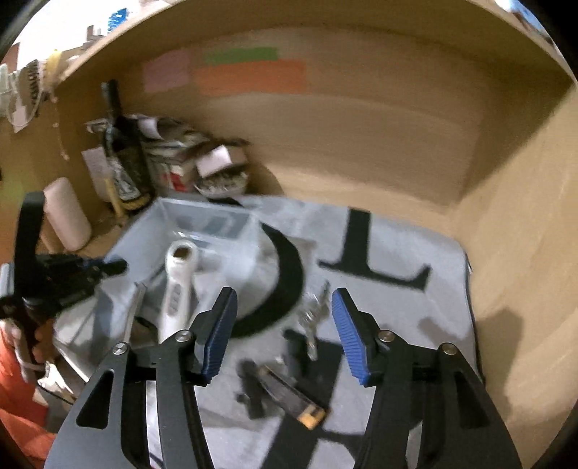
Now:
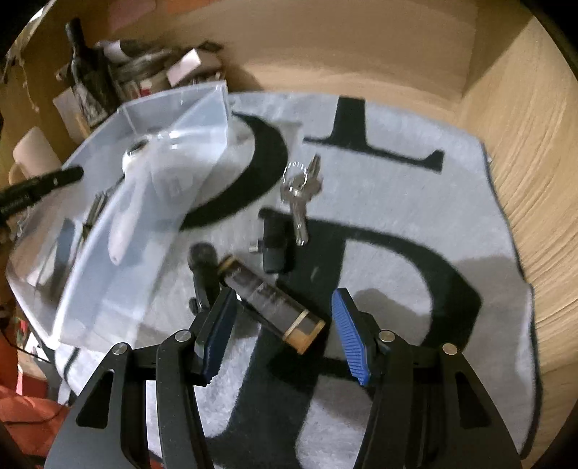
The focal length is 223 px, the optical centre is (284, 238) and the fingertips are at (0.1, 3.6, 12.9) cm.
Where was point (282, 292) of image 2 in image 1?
[298, 391]
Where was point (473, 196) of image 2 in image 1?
[449, 310]
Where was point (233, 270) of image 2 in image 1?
[265, 374]
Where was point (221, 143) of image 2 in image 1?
[250, 258]
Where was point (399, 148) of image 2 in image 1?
[393, 268]
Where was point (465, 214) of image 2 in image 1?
[439, 328]
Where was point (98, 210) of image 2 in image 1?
[139, 299]
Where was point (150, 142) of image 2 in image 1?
[191, 252]
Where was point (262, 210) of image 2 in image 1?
[285, 331]
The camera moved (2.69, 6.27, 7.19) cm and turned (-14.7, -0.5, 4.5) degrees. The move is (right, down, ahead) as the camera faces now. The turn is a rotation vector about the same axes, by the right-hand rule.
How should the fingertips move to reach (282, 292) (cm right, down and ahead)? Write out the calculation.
In image 1: (298, 391)
Lens distortion: too large to triangulate
Depth by eye: about 13.3 cm
Right of the camera = (x - centre x) * depth / focal length = (282 - 284) * 13.3 / 223 = -0.1 cm
Down from the camera = (y - centre y) * depth / focal length = (292 - 238) * 13.3 / 223 = 3.2 cm
From the fingertips = (right, down, depth) - fingertips = (-0.1, 3.2, 13.3) - (0.1, 3.6, 12.9) = (-0.2, -0.4, 0.4) cm
Would closing now pinch that exact spot? yes
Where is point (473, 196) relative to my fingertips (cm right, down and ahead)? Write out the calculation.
In image 1: (449, 310)
Lens distortion: too large to triangulate
Depth by eye: about 17.5 cm
Right of the camera: about 20.7 cm
Down from the camera: about -4.6 cm
From the fingertips = (right, down, depth) - fingertips = (20.7, -4.6, 17.5) - (0.1, 3.6, 12.9) = (20.6, -8.2, 4.6) cm
Would closing now pinch that exact spot? no
